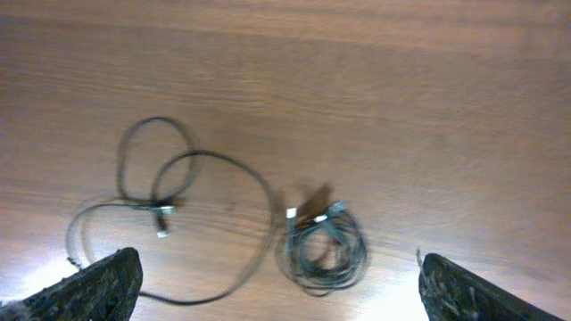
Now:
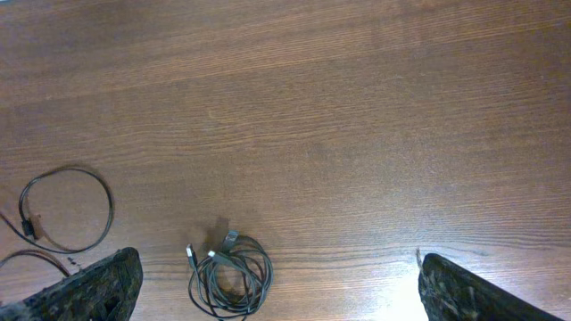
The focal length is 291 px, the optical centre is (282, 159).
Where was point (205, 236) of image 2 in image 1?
[302, 202]
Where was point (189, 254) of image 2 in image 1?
[289, 216]
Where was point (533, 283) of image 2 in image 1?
out of view
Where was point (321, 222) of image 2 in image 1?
[424, 214]
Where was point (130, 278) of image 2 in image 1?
on the gripper
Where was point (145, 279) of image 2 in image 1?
[230, 230]
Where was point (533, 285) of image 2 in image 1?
out of view
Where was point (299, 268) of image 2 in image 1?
[390, 254]
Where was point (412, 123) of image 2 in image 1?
[541, 137]
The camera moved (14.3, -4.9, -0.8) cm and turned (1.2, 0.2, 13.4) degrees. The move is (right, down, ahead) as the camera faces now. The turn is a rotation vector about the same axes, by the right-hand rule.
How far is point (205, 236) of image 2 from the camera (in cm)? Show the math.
Match in image 1: (302, 202)
Lens distortion: small
Without the rotation = (302, 202) rotated by (-1.2, -0.2, -13.4) degrees = (311, 202)
Shift in x = 311 - 205 = 106 px
Pixels from centre = 311 - 282 = 29 px
Depth = (focal length * move right - pixels from centre * move ahead) / shift = (291 * 14.3 - 29 * (-0.8)) / 106 = (4161.3 - (-23.2)) / 106 = 4184.5 / 106 = 39.5 cm
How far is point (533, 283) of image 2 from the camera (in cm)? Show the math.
Match in image 1: out of view, so can't triangulate
Depth by eye: about 36.0 cm
